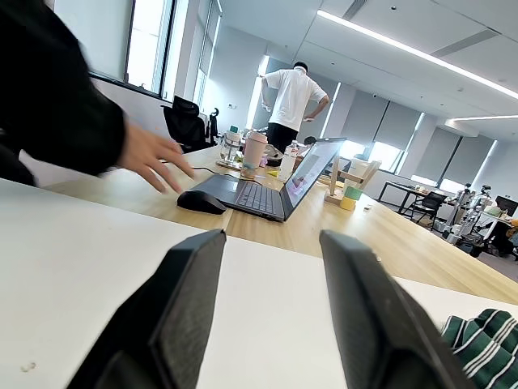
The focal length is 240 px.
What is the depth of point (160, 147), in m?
0.417
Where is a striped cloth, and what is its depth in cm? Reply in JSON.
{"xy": [482, 340], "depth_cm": 24.8}
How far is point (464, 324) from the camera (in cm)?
27.9
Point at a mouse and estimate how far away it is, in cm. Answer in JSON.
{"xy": [195, 200], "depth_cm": 45.5}
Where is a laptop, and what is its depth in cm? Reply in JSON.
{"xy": [247, 196], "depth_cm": 62.0}
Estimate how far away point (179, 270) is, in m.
0.067
